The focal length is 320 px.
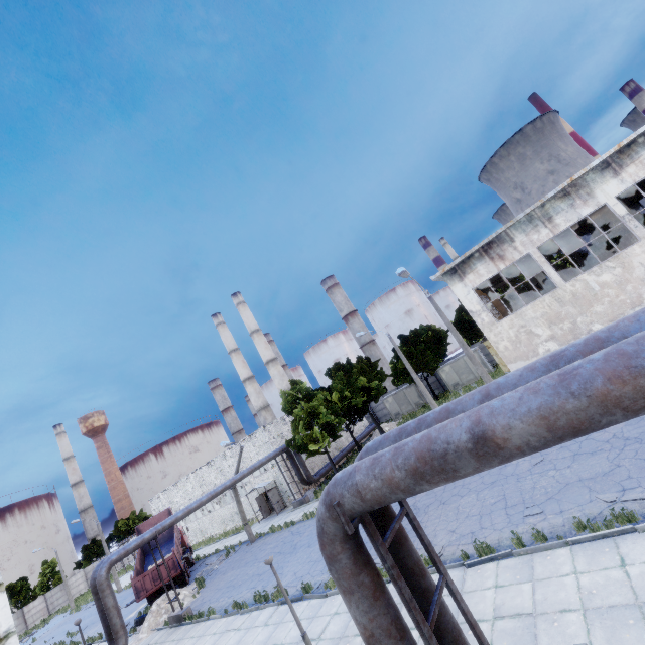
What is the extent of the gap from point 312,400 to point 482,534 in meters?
20.0

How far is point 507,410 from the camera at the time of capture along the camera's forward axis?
308cm

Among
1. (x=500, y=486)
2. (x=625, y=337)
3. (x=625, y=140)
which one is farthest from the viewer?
(x=625, y=140)

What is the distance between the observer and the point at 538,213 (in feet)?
61.3

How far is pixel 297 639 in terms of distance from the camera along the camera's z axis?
11.2m

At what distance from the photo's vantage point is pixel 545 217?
18500 mm

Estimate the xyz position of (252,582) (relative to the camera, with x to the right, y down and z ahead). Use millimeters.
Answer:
(-4028, 14924, 18547)

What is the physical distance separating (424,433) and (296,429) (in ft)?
87.4

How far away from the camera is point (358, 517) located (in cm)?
412

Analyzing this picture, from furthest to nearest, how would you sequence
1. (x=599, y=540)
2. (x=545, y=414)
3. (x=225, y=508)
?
1. (x=225, y=508)
2. (x=599, y=540)
3. (x=545, y=414)

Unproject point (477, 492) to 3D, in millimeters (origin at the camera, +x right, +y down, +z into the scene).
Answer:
(6633, 7281, 13828)

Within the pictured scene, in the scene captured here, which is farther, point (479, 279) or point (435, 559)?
point (479, 279)

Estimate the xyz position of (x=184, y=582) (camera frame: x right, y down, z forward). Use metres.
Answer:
(-10.71, 20.21, 25.11)

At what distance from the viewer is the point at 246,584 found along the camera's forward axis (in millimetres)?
18781

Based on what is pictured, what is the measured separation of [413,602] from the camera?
3988mm

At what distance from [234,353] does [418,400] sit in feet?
116

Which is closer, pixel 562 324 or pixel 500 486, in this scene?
pixel 500 486

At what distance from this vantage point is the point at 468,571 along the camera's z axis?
31.7ft

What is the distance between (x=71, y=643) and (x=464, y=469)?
4161 centimetres

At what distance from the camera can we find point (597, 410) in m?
2.67

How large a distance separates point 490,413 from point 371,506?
1.85m

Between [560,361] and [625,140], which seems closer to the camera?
[560,361]

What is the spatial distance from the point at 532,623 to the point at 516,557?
221 cm
